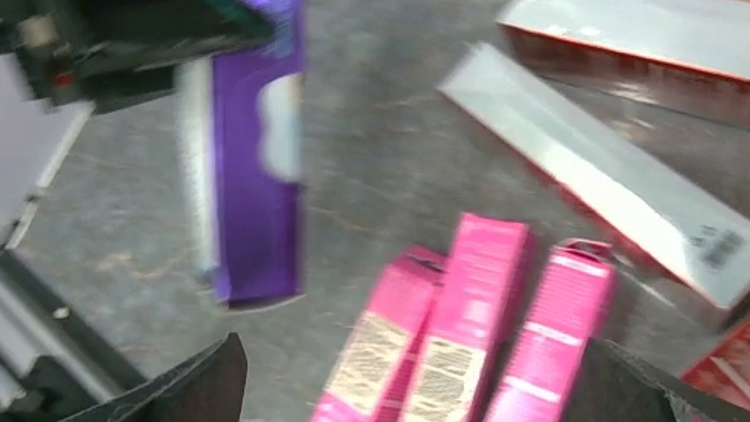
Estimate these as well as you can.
To line the gripper up with the silver toothpaste box seen at 718,252, it needs to move 13 cm right.
Moving straight along its axis, the tool tip reaches the level of the silver toothpaste box seen at 718,252 after 10 cm.
